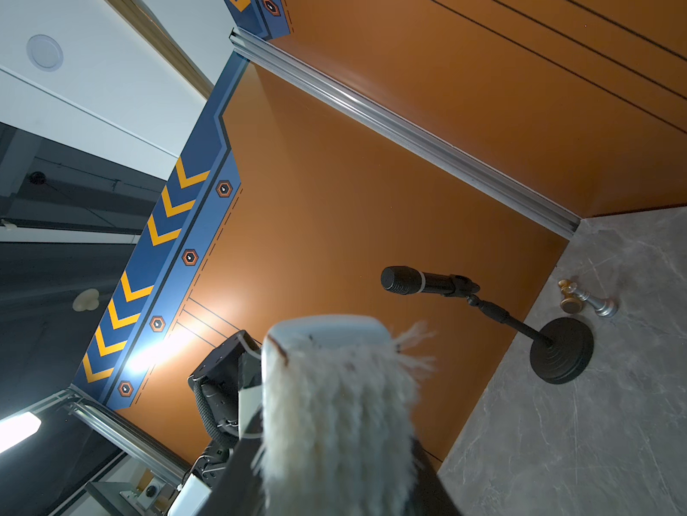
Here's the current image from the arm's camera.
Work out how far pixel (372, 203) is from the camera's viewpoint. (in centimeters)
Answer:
Its depth is about 74.0 centimeters.
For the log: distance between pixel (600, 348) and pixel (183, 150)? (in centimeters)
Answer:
Around 96.0 centimeters.
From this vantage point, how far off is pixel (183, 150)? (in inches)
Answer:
I'd estimate 29.5 inches.
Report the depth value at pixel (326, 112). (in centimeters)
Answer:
The depth is 73.7 centimeters.
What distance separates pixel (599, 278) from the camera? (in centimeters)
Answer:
Its depth is about 53.4 centimeters.
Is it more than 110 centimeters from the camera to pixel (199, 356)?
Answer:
No
